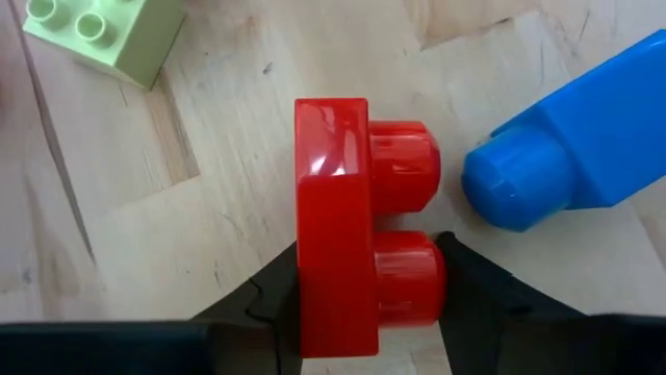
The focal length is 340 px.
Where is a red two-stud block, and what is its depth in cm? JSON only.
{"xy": [333, 208], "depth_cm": 7.7}
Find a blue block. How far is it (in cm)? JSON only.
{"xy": [583, 135], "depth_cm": 7.8}
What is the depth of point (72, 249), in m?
0.110
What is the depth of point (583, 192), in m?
0.082
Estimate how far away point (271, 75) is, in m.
0.113
